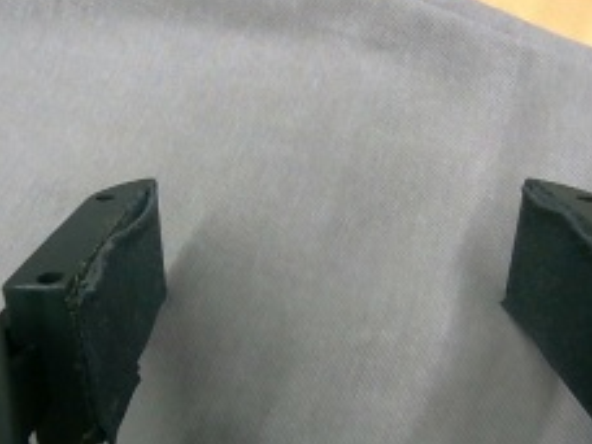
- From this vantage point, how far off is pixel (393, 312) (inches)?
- 4.7 inches
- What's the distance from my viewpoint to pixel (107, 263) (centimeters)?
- 8.2 centimeters
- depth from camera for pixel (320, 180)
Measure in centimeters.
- 14.6 centimeters
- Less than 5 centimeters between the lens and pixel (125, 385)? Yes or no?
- no
